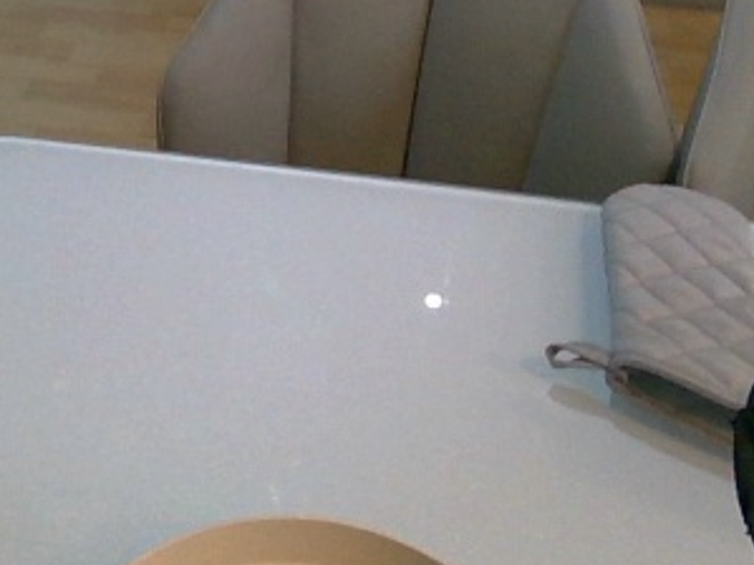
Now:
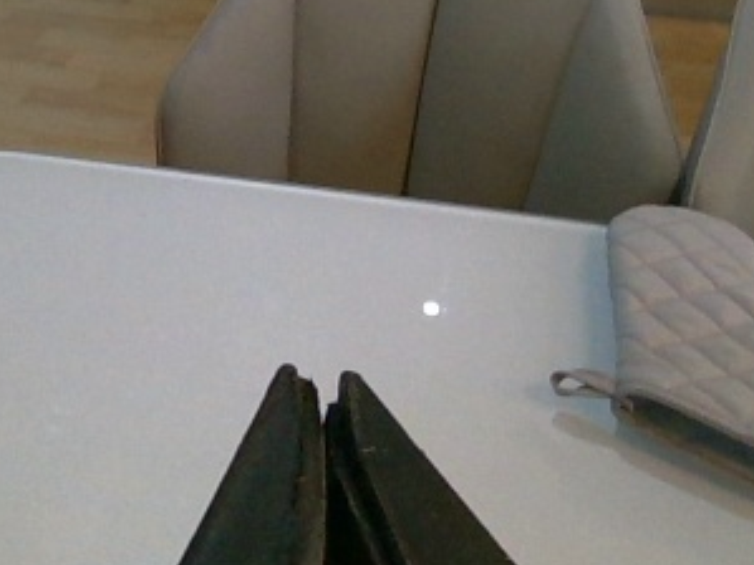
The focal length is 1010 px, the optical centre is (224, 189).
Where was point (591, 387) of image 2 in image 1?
[586, 359]
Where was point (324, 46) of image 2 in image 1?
[322, 32]
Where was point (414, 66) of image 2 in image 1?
[412, 51]
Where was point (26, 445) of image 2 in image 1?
[32, 419]
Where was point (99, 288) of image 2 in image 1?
[102, 269]
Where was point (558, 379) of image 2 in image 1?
[553, 352]
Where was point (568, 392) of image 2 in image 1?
[564, 364]
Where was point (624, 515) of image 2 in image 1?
[618, 483]
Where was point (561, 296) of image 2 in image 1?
[557, 274]
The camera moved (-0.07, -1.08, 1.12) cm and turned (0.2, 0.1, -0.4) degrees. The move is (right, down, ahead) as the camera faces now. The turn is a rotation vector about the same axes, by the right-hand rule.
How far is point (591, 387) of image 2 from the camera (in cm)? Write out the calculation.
Match in image 1: (586, 359)
Lens distortion: small
Corrected for the turn = (586, 359) rotated by (-0.2, -0.1, 0.4) degrees = (583, 365)
Shift in y = 365 − 387 = -22 px
Pixels from centre = 365 − 189 = 176 px
Depth = (focal length × move down − pixels from centre × move ahead) ÷ shift = (1010 × (-1.08) − 176 × 1.12) ÷ (-22) = (-1090.8 − 197.12) ÷ (-22) = -1287.92 ÷ (-22) = 58.5 cm
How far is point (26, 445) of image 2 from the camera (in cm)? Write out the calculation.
Match in image 1: (32, 419)
Lens distortion: small
Corrected for the turn = (32, 419) rotated by (-0.2, -0.1, 0.4) degrees = (28, 421)
Shift in y = 421 − 445 = -24 px
Pixels from centre = 421 − 189 = 232 px
Depth = (focal length × move down − pixels from centre × move ahead) ÷ shift = (1010 × (-1.08) − 232 × 1.12) ÷ (-24) = (-1090.8 − 259.84) ÷ (-24) = -1350.64 ÷ (-24) = 56.3 cm
